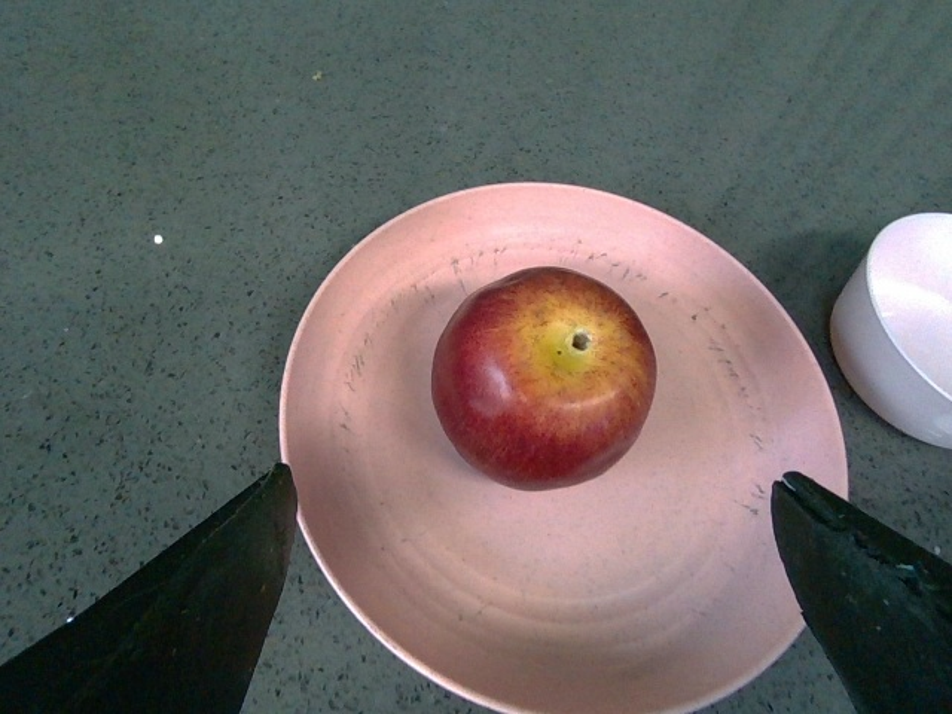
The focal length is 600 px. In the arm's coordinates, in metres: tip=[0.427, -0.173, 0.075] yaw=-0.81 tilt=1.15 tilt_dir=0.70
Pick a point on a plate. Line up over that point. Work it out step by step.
Plate: pixel (626, 591)
Going straight down, the gripper lands at: (449, 633)
Gap right in the picture ≈ 0.067 m
Gap up in the picture ≈ 0.018 m
Picture right, in the arm's axes = (cos(yaw), sin(yaw)) = (cos(-0.81), sin(-0.81)) = (0.689, -0.724)
Picture up, in the arm's axes = (-sin(yaw), cos(yaw)) = (0.724, 0.689)
Move = gap right × picture right + gap up × picture up = 0.067 × (0.689, -0.724) + 0.018 × (0.724, 0.689) = (0.059, -0.036) m
New position = tip + move = (0.427, -0.173) + (0.059, -0.036) = (0.486, -0.209) m
Distance to move = √(0.059² + (-0.036)²) = 0.069 m
Lined up before the move (within 0.02 m)? 0.069 ≥ 0.02, so no
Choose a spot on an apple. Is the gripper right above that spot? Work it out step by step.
Apple: pixel (543, 357)
Going straight down, the gripper lands at: (449, 633)
Gap right in the picture ≈ 0.021 m
Gap up in the picture ≈ 0.068 m
Picture right, in the arm's axes = (cos(yaw), sin(yaw)) = (cos(-0.81), sin(-0.81)) = (0.689, -0.724)
Picture up, in the arm's axes = (-sin(yaw), cos(yaw)) = (0.724, 0.689)
Move = gap right × picture right + gap up × picture up = 0.021 × (0.689, -0.724) + 0.068 × (0.724, 0.689) = (0.064, 0.032) m
New position = tip + move = (0.427, -0.173) + (0.064, 0.032) = (0.491, -0.141) m
Distance to move = √(0.064² + 0.032²) = 0.072 m
Lined up (within 0.02 m)? 0.072 ≥ 0.02, so no
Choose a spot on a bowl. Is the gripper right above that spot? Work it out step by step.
Bowl: pixel (914, 278)
Going straight down, the gripper lands at: (449, 633)
Gap right in the picture ≈ 0.231 m
Gap up in the picture ≈ 0.171 m
Picture right, in the arm's axes = (cos(yaw), sin(yaw)) = (cos(-0.81), sin(-0.81)) = (0.689, -0.724)
Picture up, in the arm's axes = (-sin(yaw), cos(yaw)) = (0.724, 0.689)
Move = gap right × picture right + gap up × picture up = 0.231 × (0.689, -0.724) + 0.171 × (0.724, 0.689) = (0.283, -0.049) m
New position = tip + move = (0.427, -0.173) + (0.283, -0.049) = (0.710, -0.222) m
Distance to move = √(0.283² + (-0.049)²) = 0.287 m
Lined up (within 0.02 m)? 0.287 ≥ 0.02, so no
